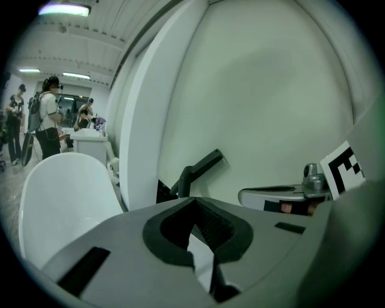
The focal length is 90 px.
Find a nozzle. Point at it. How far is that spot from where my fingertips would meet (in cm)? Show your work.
Where the fingertips would meet: pixel (199, 194), depth ≈ 11.0 cm
Nozzle: pixel (198, 170), depth ≈ 28.9 cm
Ahead = object depth - fingertip depth = 28.9 - 11.0 = 17.9 cm
Right of the fingertips ≈ 0.7 cm
Down from the fingertips ≈ 0.2 cm
Distance = sqrt(ahead^2 + right^2 + down^2) = sqrt(17.9^2 + 0.7^2 + 0.2^2) = 17.9 cm
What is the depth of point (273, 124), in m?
0.20
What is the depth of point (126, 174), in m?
0.40
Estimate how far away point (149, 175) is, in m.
0.50
